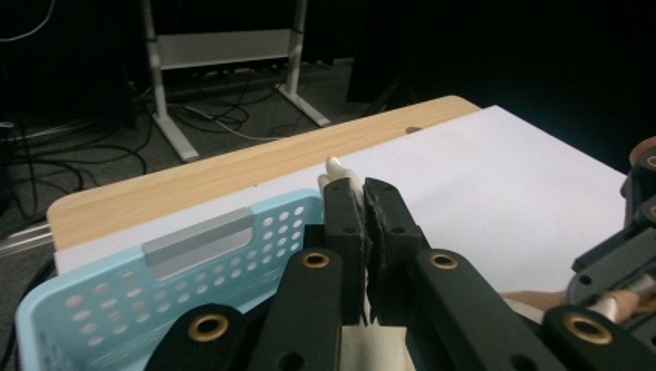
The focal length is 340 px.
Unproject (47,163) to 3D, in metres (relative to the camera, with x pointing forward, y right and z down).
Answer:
(1.308, -1.103, -0.089)

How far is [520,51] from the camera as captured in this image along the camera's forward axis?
116.1cm

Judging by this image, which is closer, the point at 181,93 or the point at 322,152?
the point at 322,152

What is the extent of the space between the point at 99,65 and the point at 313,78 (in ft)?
4.440

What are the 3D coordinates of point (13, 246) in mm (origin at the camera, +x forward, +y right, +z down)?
(1027, -969, 187)

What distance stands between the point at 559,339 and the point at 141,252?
0.774ft

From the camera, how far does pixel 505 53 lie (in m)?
1.218

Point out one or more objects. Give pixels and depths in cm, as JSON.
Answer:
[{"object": "basket", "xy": [155, 285], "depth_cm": 24.2}]

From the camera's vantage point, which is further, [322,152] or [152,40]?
[152,40]

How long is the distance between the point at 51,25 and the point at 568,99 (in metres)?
1.678

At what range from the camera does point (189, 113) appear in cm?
172.7

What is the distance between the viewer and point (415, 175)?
0.489 meters

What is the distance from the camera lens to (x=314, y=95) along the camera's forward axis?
2.119 meters

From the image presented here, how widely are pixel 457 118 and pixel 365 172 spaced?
347 mm

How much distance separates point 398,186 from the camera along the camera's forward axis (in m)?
0.463

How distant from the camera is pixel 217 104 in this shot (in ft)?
6.044

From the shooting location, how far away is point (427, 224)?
41.5 centimetres

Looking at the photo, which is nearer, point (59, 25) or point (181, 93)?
point (59, 25)
